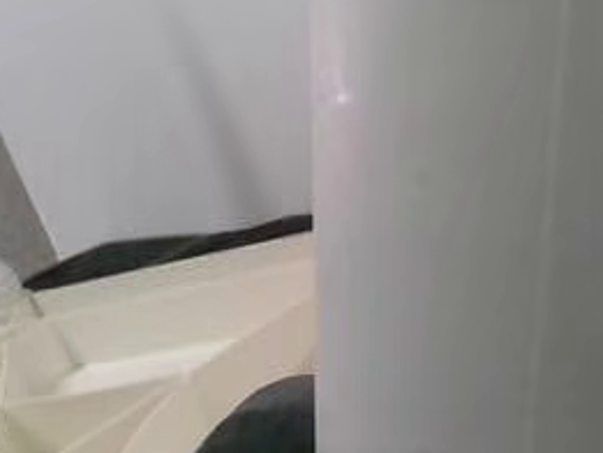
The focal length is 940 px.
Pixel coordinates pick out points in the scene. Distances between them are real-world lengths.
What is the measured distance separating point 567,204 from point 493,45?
10 millimetres

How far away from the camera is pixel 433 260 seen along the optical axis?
56 mm

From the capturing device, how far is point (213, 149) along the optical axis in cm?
70.3

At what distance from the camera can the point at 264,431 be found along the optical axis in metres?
0.069

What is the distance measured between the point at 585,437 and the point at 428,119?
0.021m

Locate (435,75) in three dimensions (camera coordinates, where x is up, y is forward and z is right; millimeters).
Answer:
(9, 55, 8)

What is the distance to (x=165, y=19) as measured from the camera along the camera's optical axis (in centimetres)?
70.3

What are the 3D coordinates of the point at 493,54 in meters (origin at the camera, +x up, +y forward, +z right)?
(0.010, 0.054, 0.011)

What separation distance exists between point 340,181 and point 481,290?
12mm

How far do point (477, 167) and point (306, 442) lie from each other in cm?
2.6

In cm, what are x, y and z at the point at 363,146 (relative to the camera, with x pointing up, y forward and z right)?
(0.5, 5.9, 0.4)

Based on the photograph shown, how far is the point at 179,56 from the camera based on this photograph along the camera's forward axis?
0.704 m

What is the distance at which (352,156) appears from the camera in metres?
0.060

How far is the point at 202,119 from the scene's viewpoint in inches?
27.70

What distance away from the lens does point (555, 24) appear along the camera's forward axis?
53 mm

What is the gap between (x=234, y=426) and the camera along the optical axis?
7.1 cm
